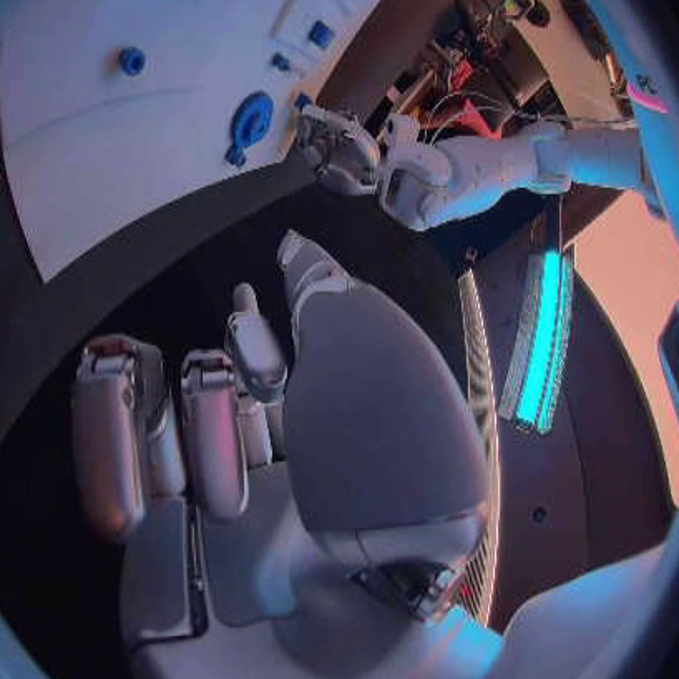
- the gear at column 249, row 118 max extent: 8 cm
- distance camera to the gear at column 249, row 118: 21 cm
